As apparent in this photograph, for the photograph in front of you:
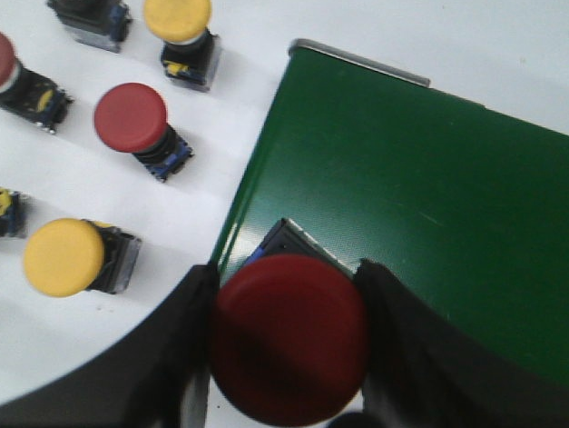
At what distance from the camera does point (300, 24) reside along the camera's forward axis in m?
0.321

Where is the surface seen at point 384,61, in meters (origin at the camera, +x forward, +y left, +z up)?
(0.318, -0.072, 0.110)

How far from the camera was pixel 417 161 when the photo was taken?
23.7 centimetres

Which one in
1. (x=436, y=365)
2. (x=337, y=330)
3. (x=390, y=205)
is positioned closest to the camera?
(x=436, y=365)

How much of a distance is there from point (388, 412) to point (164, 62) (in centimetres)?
24.9

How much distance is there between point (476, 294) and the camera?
0.228 metres

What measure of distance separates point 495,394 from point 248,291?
0.183 ft

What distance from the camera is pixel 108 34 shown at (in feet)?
0.958

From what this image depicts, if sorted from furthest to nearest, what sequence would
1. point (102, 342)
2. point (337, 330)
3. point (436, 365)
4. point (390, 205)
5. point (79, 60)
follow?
point (79, 60) → point (102, 342) → point (390, 205) → point (337, 330) → point (436, 365)

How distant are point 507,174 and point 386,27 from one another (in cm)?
15.0

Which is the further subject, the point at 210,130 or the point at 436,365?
the point at 210,130

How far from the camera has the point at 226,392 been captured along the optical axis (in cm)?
10.6

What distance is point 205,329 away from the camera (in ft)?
0.356

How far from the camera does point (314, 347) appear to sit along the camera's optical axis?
10.3 centimetres

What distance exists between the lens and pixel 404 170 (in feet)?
0.776

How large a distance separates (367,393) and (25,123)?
298mm

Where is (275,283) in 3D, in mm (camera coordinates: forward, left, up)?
(104, 2, -16)

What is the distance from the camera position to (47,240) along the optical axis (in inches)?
8.76

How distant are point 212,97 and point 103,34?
8.1 centimetres

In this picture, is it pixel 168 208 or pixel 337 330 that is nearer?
pixel 337 330

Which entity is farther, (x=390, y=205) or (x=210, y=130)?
(x=210, y=130)

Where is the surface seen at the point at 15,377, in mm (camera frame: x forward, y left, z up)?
(284, 167, -101)

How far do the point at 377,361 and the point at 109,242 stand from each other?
18.9 cm
